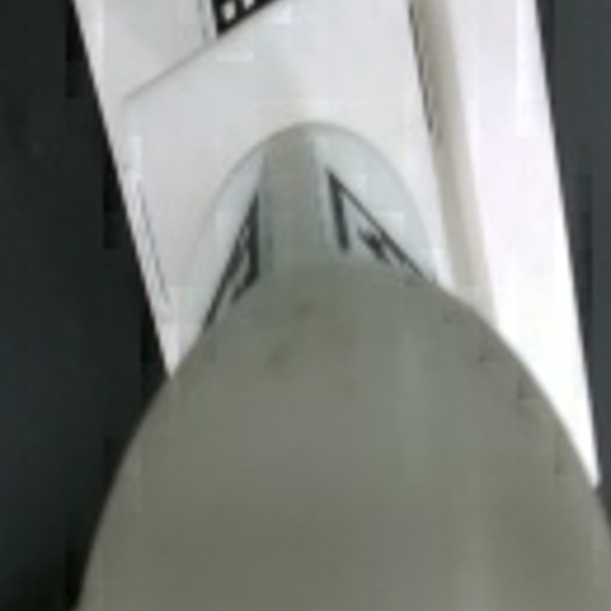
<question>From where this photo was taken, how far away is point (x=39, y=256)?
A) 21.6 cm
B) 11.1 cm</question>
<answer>A) 21.6 cm</answer>
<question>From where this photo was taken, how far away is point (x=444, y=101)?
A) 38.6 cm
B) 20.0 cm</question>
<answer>B) 20.0 cm</answer>
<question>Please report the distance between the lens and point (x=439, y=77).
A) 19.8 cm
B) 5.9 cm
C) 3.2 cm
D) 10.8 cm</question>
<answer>A) 19.8 cm</answer>
